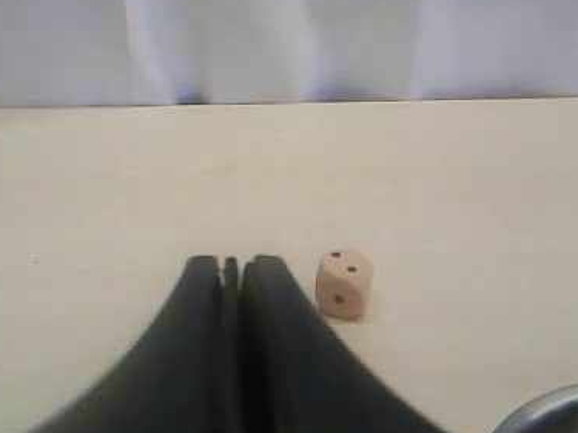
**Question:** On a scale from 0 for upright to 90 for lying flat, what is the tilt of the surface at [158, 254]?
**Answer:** about 90°

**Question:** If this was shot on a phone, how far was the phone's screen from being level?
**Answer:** about 57°

